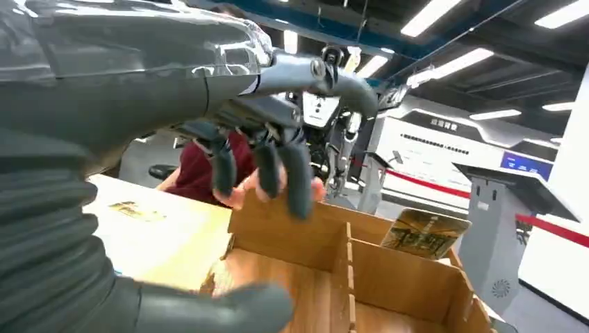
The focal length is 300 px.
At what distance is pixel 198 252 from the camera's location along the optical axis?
1.377 feet

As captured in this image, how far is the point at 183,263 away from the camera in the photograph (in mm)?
375

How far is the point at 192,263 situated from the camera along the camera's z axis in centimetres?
38.1

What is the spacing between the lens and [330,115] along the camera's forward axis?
2110 millimetres
